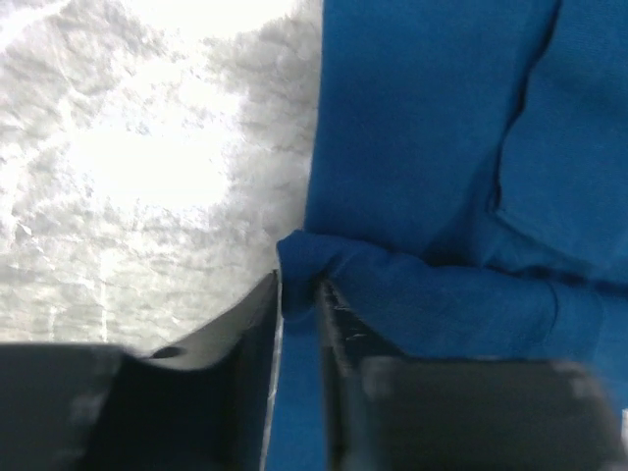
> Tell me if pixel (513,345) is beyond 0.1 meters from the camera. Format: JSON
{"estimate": true}
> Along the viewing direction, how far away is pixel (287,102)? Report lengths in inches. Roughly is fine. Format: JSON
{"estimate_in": 5}
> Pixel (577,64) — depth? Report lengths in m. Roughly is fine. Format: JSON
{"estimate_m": 0.14}
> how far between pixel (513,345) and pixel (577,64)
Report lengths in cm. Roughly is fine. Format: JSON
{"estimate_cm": 11}
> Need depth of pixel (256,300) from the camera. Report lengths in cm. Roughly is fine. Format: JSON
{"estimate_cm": 11}
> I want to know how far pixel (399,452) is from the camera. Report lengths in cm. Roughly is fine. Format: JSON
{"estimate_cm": 3}
